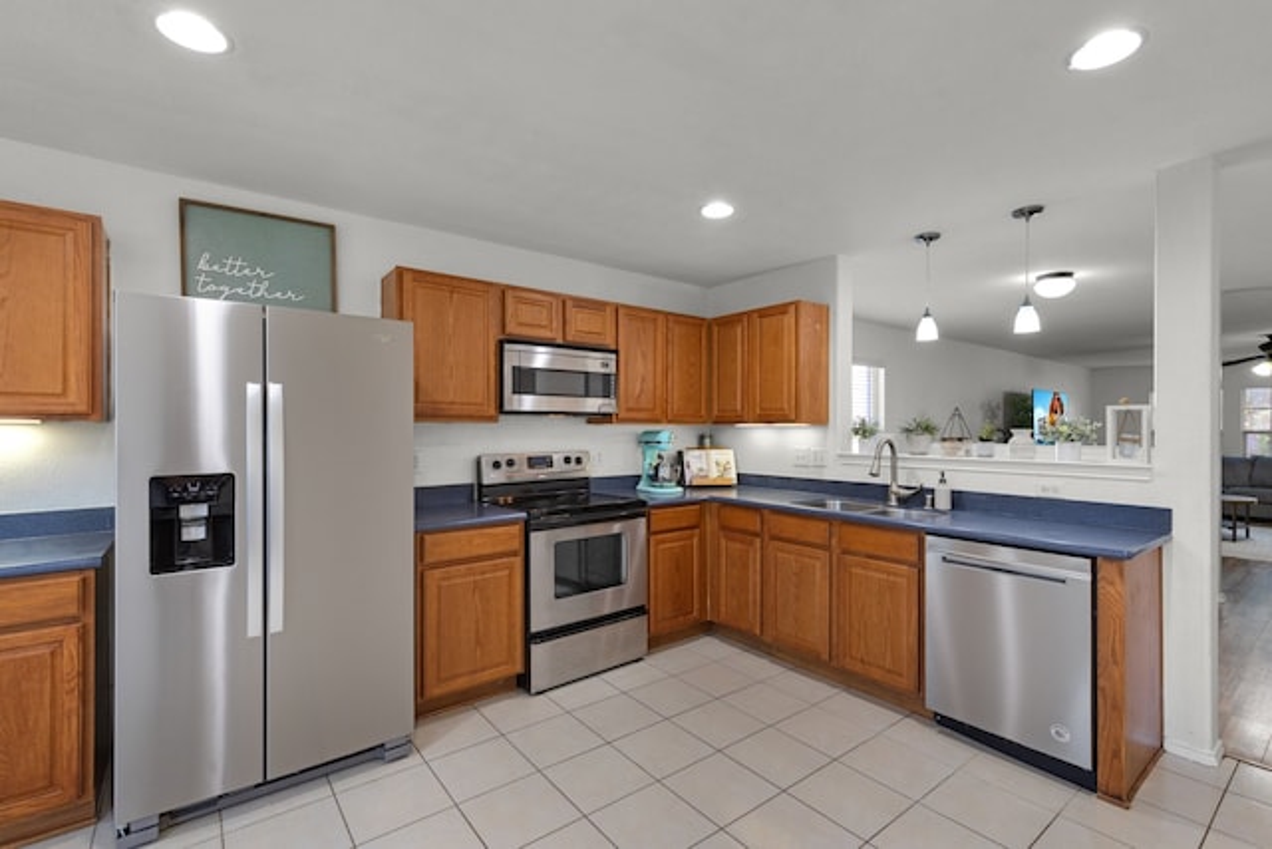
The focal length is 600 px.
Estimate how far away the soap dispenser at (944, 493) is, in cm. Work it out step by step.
Endpoints: (942, 470), (942, 511)
Actual size ~ 21.6 cm
Size in pixels = 511 - 470 = 41 px
Depth = focal length * actual size / size in pixels = 600 * 21.6 / 41 = 316.1 cm
